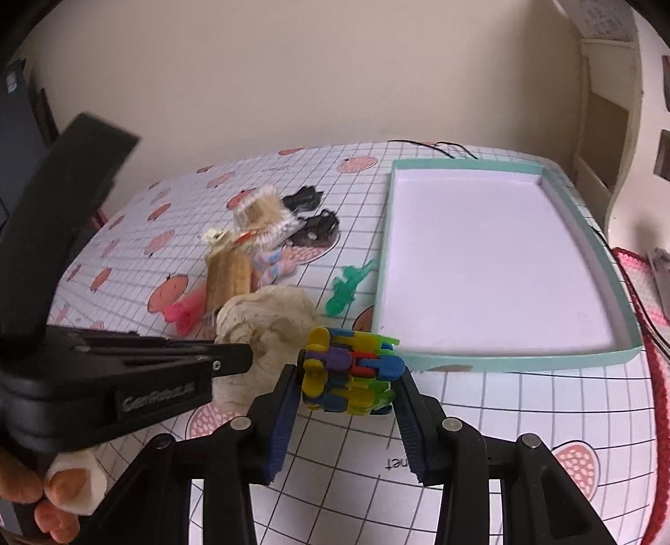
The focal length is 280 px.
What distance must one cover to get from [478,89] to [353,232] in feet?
1.44

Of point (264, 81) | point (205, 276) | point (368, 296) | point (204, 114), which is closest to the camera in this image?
point (368, 296)

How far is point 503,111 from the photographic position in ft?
1.37

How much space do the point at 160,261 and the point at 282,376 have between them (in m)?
0.40

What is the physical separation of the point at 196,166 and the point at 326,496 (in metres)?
0.99

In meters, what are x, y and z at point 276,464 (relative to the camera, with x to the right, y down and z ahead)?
(-0.018, 0.056, 0.066)

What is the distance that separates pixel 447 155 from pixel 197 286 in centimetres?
44.2

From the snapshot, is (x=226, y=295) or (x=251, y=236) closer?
(x=226, y=295)

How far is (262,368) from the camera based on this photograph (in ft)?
0.56

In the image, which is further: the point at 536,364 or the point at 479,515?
the point at 536,364

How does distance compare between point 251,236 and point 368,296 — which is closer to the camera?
point 368,296

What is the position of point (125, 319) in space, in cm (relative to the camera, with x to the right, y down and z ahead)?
(-30.0, 5.8, 30.4)

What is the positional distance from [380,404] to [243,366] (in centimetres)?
9.4

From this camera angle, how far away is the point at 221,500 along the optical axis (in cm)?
4.2

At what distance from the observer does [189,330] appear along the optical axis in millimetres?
254

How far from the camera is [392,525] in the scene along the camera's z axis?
10.8cm

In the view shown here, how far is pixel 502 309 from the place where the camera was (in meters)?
0.19

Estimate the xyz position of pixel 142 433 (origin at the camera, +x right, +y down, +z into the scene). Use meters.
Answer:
(-0.187, 0.146, 0.179)

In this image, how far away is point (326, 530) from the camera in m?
0.11

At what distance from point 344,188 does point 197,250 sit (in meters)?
0.23

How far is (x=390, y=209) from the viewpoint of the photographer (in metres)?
0.31

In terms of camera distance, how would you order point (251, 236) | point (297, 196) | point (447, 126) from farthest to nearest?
1. point (447, 126)
2. point (297, 196)
3. point (251, 236)

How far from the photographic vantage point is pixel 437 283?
228 mm
